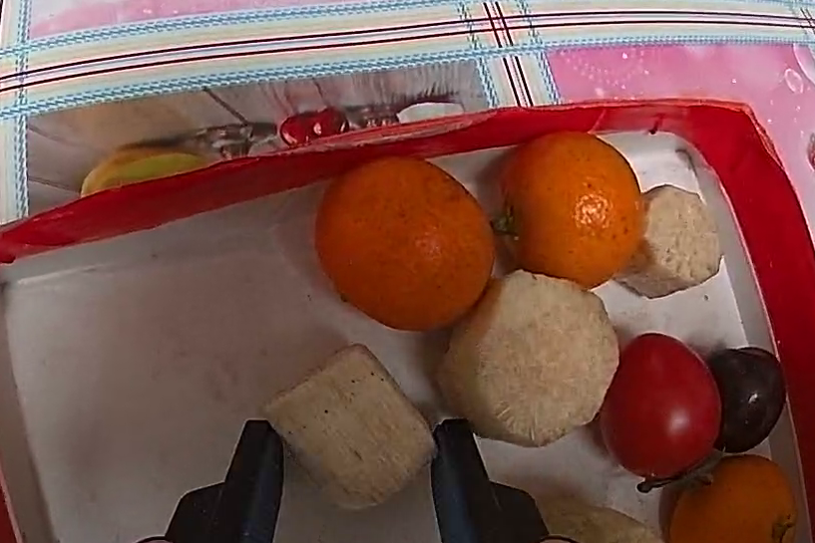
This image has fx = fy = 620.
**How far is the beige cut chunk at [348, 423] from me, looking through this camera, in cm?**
11.0 centimeters

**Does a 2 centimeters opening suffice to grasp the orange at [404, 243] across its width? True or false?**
false

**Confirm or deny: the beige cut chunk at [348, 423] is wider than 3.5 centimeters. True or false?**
false

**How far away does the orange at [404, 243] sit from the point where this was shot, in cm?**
11.0 centimeters

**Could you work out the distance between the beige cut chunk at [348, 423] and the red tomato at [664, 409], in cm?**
6.8 centimeters

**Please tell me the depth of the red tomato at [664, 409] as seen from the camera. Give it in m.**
0.117 meters

